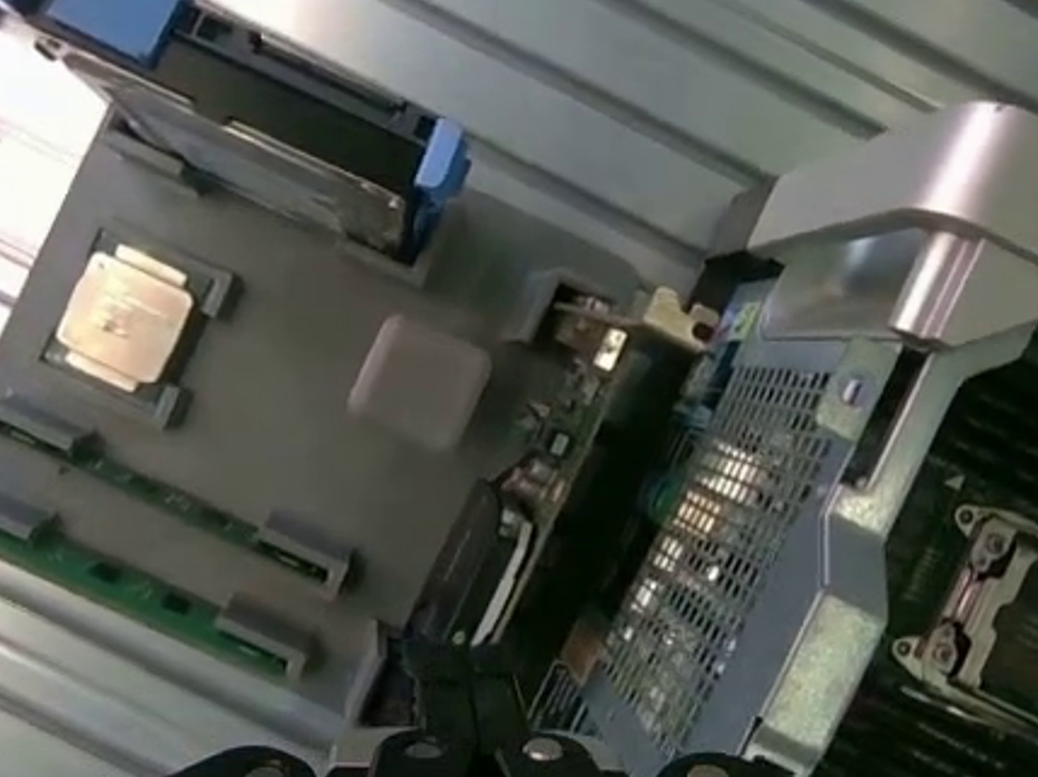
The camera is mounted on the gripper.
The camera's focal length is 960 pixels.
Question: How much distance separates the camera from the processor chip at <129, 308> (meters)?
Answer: Approx. 0.356 meters.

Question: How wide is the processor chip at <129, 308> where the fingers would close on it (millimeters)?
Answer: Approx. 43 millimeters.

